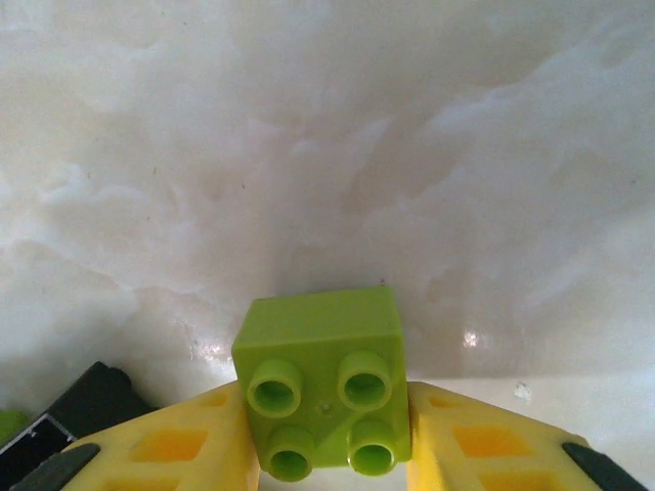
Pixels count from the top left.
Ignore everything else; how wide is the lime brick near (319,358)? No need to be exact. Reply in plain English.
Around 30 millimeters, I'd say.
